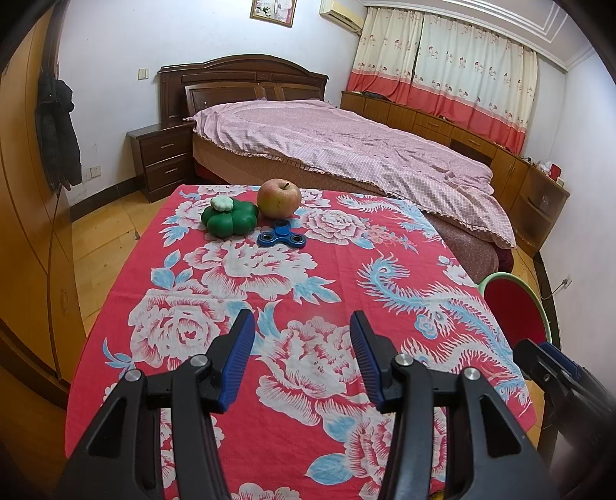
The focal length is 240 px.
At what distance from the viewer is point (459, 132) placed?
219.6cm

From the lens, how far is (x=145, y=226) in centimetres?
122.6

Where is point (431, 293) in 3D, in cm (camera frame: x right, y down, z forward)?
(18.7, 5.7, 31.1)

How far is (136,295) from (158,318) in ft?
0.18

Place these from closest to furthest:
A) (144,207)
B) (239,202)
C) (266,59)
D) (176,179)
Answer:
(239,202)
(144,207)
(176,179)
(266,59)

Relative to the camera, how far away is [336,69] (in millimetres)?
2530

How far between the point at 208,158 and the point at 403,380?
160.9 centimetres

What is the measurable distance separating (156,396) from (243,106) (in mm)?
2013

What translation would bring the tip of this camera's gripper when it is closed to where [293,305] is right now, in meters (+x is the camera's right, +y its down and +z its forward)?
(-0.013, 0.025, 0.145)

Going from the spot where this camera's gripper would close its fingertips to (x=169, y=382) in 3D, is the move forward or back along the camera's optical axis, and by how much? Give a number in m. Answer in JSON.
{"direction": "back", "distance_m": 0.064}

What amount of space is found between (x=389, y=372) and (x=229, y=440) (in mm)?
172

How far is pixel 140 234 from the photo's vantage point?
3.832 ft

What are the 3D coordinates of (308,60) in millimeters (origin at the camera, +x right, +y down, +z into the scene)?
(37, -2335, 2142)

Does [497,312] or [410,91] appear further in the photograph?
[410,91]

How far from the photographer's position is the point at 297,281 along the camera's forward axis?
0.30 m

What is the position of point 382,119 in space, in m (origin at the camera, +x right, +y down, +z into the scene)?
(1.054, -1.853, 2.742)

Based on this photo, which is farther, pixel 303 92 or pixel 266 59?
pixel 303 92

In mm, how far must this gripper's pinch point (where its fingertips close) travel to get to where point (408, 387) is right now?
76

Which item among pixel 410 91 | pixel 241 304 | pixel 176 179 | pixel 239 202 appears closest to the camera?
pixel 241 304

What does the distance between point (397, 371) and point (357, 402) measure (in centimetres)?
15.6

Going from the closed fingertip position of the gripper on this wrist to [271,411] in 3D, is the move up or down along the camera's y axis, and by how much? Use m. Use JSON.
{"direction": "down", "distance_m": 0.107}

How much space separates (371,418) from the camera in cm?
17.8

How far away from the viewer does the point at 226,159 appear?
1256mm

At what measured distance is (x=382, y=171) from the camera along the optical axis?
0.86 m

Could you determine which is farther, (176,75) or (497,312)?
(176,75)

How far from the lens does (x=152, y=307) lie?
0.786 feet

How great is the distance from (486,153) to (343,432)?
3217 millimetres
